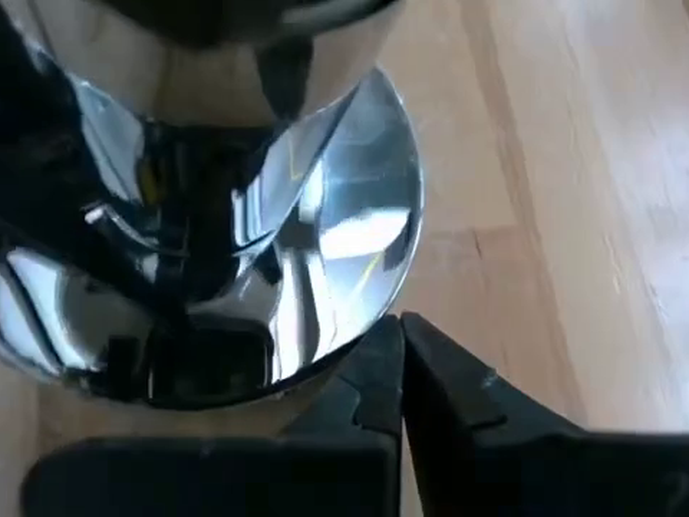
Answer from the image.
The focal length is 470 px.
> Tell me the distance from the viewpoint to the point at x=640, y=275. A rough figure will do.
about 15 cm
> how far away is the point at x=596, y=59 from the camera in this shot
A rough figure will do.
about 17 cm
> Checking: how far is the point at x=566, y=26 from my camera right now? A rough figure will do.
about 17 cm
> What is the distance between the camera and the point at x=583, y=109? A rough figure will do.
about 16 cm
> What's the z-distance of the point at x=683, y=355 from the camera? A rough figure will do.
about 15 cm
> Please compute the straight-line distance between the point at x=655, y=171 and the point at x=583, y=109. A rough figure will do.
about 3 cm
